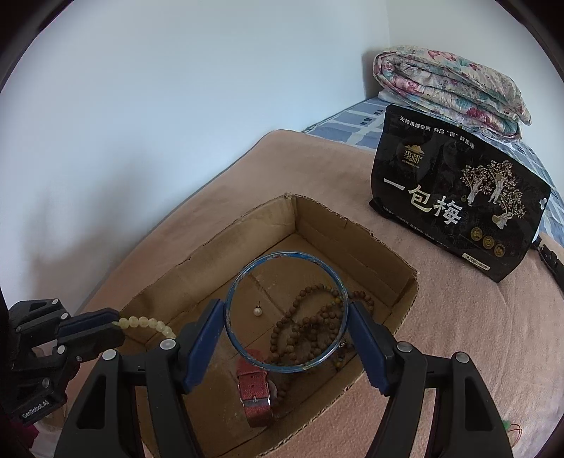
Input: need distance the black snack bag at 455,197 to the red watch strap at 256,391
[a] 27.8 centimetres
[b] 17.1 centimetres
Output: [a] 27.8 centimetres
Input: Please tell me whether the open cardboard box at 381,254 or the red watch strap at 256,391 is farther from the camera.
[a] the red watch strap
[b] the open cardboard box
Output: [b] the open cardboard box
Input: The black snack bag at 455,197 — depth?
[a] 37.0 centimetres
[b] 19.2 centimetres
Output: [b] 19.2 centimetres
